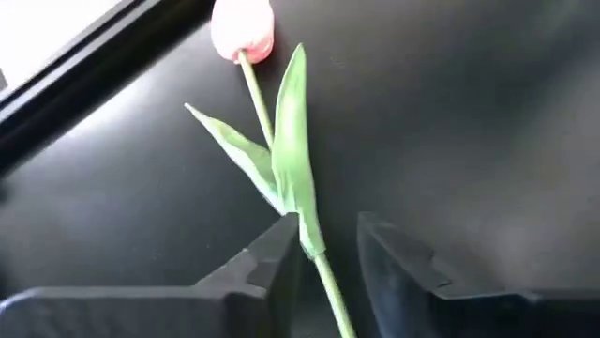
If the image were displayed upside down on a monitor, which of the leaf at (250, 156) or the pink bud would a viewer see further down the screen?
the pink bud
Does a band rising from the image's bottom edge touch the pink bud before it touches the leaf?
no
